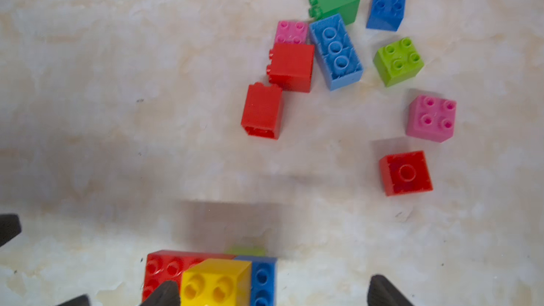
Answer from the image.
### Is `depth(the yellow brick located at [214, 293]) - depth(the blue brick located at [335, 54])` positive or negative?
Negative

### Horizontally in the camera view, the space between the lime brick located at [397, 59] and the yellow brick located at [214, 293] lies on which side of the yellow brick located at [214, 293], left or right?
Right

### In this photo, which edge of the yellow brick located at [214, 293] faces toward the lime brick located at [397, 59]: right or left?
Right

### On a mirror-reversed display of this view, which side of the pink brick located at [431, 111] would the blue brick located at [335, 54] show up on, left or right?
Right

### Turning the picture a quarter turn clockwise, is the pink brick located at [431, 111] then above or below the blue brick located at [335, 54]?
Below

